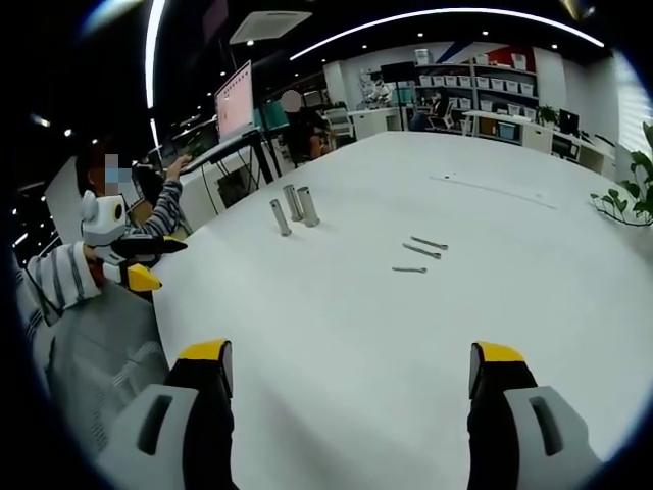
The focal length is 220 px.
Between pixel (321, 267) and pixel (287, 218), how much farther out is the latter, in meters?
0.130 m.
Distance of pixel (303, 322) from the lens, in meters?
0.212 m.
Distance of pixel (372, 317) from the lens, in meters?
0.200 m.
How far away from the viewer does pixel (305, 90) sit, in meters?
4.579 m.
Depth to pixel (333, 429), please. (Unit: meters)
0.123 m.
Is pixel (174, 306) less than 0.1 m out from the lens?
No.
